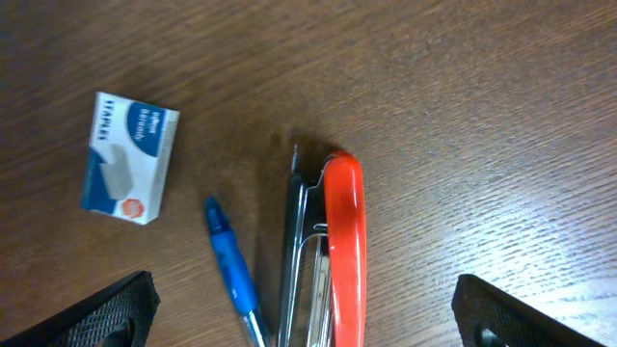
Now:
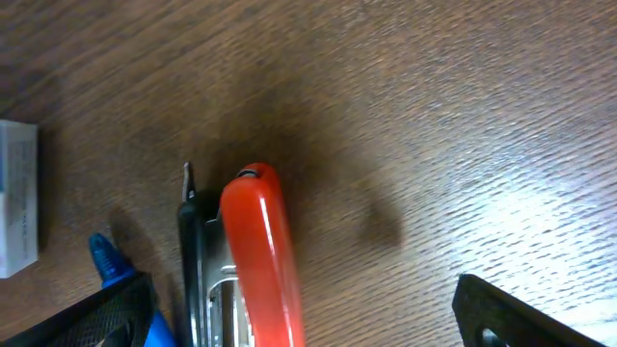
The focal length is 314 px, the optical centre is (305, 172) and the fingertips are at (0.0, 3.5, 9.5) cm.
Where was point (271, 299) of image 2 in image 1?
[351, 252]
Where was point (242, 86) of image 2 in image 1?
[335, 94]
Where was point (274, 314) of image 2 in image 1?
[351, 266]
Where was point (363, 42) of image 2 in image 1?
[425, 70]
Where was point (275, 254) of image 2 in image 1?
[357, 216]
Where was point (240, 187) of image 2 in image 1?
[339, 161]
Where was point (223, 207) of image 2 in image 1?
[324, 176]
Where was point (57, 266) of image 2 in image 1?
[169, 224]
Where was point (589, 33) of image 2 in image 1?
[583, 75]
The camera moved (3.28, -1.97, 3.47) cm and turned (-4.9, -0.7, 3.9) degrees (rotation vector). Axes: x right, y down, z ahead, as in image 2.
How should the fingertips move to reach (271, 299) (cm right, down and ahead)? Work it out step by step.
In image 1: (351, 252)
Lens distortion: small
Without the rotation = (351, 252) rotated by (4.9, 0.7, -3.9) degrees = (358, 221)
Parallax in x = 358 − 271 = 87 px
Pixels from centre = 358 − 305 = 53 px
Depth = (focal length × move right − pixels from centre × move ahead) / parallax = (314 × 3.28 − 53 × 3.47) / 87 = (1029.92 − 183.91) / 87 = 846.01 / 87 = 9.7 cm
Right of the camera = (x − centre x) × depth / focal length = (271 − 305) × 9.7 / 314 = -1.1 cm
Down from the camera = (y − centre y) × depth / focal length = (299 − 172) × 9.7 / 314 = 3.9 cm
From the fingertips = (right, down, depth) − fingertips = (-1.1, 3.9, 9.7) − (0.0, 3.5, 9.5) = (-1.1, 0.4, 0.2) cm
Between the fingers? yes
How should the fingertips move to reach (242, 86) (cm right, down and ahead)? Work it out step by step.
In image 1: (335, 94)
Lens distortion: small
Without the rotation = (335, 94) rotated by (4.9, 0.7, -3.9) degrees = (333, 63)
Parallax in x = 333 − 242 = 91 px
Pixels from centre = 333 − 305 = 28 px
Depth = (focal length × move right − pixels from centre × move ahead) / parallax = (314 × 3.28 − 28 × 3.47) / 91 = (1029.92 − 97.16) / 91 = 932.76 / 91 = 10.3 cm
Right of the camera = (x − centre x) × depth / focal length = (242 − 305) × 10.3 / 314 = -2.1 cm
Down from the camera = (y − centre y) × depth / focal length = (86 − 172) × 10.3 / 314 = -2.8 cm
From the fingertips = (right, down, depth) − fingertips = (-2.1, -2.8, 10.3) − (0.0, 3.5, 9.5) = (-2.1, -6.3, 0.8) cm
Between the fingers? no
